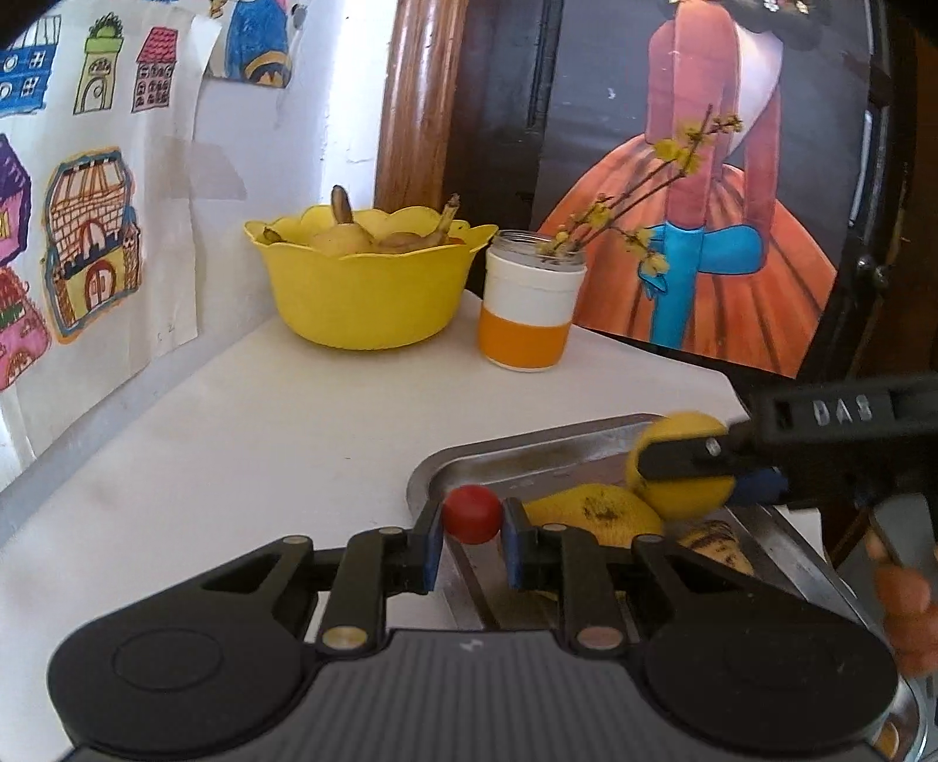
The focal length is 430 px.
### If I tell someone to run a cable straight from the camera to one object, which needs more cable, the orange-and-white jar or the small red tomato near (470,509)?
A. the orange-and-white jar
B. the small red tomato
A

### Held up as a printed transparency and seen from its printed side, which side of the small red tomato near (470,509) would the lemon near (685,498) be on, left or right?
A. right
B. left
A

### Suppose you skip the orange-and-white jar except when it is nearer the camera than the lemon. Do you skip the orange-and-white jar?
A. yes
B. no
A

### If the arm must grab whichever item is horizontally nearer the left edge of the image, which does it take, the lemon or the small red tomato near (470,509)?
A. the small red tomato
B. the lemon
A

